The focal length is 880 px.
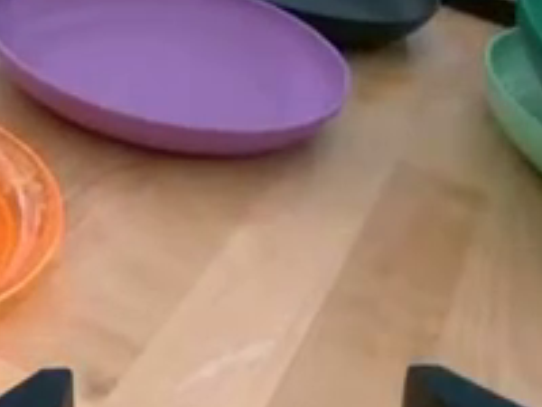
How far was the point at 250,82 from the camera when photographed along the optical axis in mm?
486

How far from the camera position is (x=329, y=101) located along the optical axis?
18.41 inches

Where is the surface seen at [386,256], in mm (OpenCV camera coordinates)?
(49, 24, 394)

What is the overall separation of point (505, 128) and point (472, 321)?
0.544 ft

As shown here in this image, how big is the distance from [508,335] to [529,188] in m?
0.135

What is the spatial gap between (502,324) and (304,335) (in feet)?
0.300

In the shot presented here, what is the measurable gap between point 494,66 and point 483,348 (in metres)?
0.233

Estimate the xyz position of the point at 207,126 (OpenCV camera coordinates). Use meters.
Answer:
(-0.030, -0.034, 0.400)

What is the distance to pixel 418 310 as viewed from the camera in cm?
36.7

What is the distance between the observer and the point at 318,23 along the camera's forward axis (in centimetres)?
55.6

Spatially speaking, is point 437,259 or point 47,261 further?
point 437,259

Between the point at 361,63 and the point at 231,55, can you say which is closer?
the point at 231,55

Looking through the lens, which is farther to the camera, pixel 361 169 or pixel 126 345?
pixel 361 169

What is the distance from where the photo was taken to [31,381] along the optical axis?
9.5 cm

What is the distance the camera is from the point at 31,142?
0.395m

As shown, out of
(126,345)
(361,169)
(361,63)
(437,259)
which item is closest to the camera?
(126,345)

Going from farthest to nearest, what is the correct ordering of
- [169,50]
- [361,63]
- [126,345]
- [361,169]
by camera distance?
1. [361,63]
2. [169,50]
3. [361,169]
4. [126,345]

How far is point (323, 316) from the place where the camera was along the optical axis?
347mm

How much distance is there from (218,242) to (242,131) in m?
0.062

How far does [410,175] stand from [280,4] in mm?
190

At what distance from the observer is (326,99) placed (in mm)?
472

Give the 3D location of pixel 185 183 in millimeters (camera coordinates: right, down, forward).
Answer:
(-40, -9, 401)

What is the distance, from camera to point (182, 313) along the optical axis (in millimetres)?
325
